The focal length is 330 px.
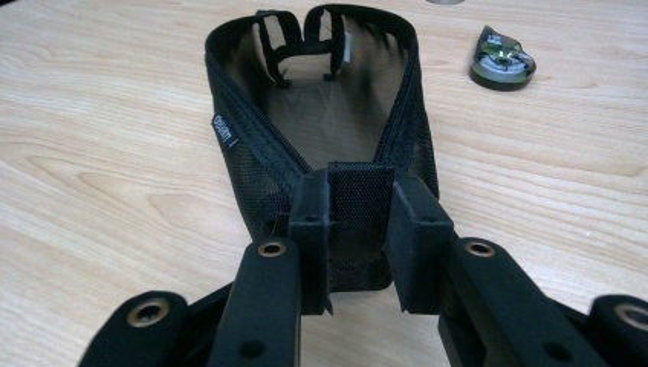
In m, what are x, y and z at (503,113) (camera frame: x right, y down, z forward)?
(0.135, -0.052, 0.247)

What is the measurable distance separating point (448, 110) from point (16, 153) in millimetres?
318

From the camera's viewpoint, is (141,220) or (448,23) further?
(448,23)

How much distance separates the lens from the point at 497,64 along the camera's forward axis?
26.9 cm

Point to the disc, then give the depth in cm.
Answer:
[503,64], 26.8 cm

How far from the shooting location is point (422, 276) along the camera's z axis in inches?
3.04

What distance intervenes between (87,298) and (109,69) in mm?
245

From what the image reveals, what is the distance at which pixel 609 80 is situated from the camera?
273 millimetres

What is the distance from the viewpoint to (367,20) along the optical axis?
0.744ft

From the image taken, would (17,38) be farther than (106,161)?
Yes

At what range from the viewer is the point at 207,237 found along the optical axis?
18.2 cm

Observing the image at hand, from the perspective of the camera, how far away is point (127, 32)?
374 millimetres

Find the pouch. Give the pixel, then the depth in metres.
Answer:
[321,115], 0.243 metres

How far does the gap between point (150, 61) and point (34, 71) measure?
110mm

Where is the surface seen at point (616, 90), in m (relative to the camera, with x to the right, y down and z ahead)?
(0.232, -0.073, 0.262)

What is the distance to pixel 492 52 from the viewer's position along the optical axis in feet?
0.928

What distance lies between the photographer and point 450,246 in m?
0.073

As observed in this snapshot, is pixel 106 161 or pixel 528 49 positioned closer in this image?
pixel 106 161

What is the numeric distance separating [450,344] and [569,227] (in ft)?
0.501
